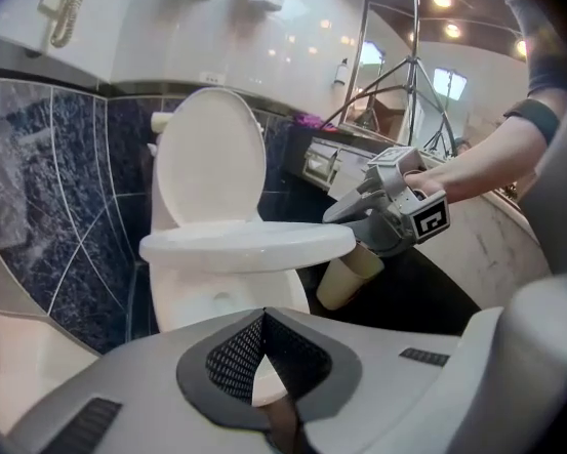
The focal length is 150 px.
Ranking the point at (316, 352) and the point at (189, 212) by distance from the camera, which comes out farther? The point at (189, 212).
How far is the point at (216, 102) from where the picture was taken (inches)? A rough figure will do. 15 inches.
Kindly provide the distance between the point at (145, 288) and the point at (174, 160). Give it in inches. A rough figure will do. 27 inches.
The point at (145, 288) and the point at (174, 160): which is further from the camera? The point at (145, 288).
Could you estimate how far the point at (239, 102) is from the camera (inches)? A rough figure will do. 16 inches.
Camera distance of the point at (140, 316) (inches)? A rough figure will do. 18 inches.
Straight-line distance, the point at (189, 212) to the point at (316, 352) (inches)? A rough figure will do. 20 inches.
